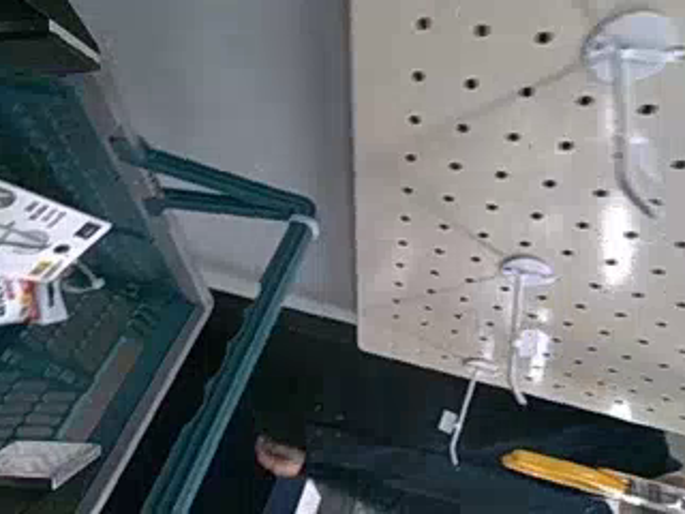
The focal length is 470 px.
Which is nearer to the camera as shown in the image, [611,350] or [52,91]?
[52,91]

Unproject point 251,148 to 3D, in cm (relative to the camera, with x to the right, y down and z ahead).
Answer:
(-7.9, -9.4, 40.2)

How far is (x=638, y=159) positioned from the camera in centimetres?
25.5

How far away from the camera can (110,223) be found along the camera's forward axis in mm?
337

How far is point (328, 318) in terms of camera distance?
627 mm

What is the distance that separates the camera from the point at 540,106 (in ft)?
0.82

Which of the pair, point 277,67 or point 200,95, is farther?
point 200,95

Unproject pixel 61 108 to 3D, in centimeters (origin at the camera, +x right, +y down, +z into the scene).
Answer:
(-15.7, -8.3, 25.6)

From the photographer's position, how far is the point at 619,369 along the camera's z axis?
41.6cm

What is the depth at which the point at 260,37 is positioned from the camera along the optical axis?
312 mm

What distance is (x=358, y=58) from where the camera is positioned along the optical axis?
26.2 centimetres

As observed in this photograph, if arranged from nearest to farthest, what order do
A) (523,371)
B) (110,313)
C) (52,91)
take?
(52,91) → (110,313) → (523,371)

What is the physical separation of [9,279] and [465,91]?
336 mm

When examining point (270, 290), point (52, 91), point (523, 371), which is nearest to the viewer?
point (270, 290)

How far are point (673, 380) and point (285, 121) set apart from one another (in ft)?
1.30

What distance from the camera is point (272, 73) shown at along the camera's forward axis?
0.33 m

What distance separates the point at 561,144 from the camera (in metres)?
0.27

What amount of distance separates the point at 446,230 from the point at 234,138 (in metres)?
0.20

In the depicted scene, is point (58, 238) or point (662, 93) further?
point (58, 238)

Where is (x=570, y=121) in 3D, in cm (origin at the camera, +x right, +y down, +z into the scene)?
(12.2, -7.3, 25.0)

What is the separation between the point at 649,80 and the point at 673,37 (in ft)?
0.07

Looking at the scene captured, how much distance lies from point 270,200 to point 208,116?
0.552 ft

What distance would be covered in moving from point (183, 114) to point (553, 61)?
0.29 metres
